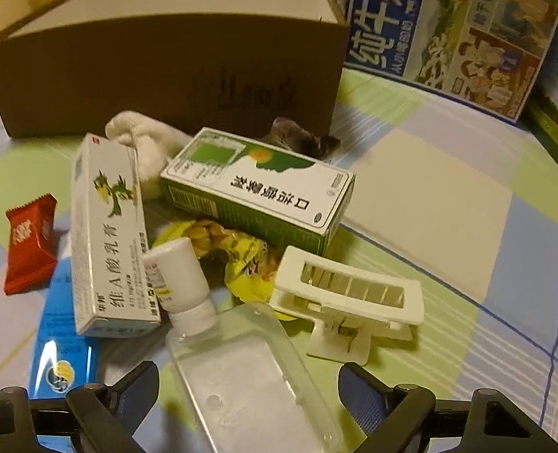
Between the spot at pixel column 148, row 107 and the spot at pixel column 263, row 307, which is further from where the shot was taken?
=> I think the spot at pixel column 148, row 107.
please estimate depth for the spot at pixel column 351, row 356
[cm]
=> 19cm from the camera.
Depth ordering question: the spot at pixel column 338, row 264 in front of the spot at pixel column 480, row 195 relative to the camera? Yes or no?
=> Yes.
